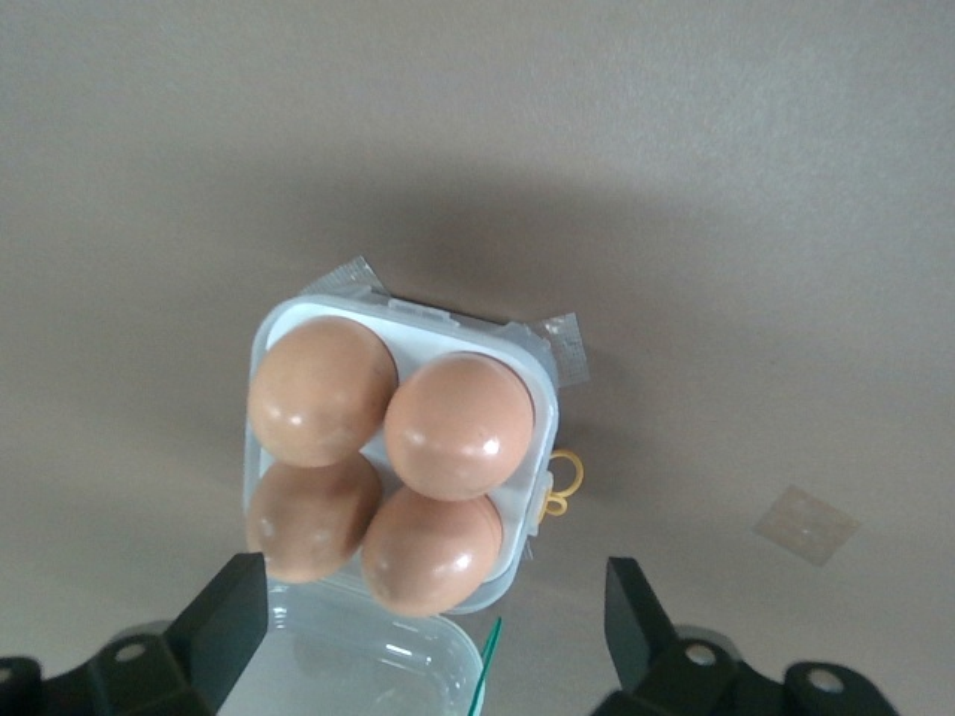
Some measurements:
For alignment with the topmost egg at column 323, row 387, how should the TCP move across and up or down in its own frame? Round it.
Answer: Left by 3 cm, up by 5 cm
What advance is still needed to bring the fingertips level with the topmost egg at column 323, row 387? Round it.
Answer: Roughly 1 cm
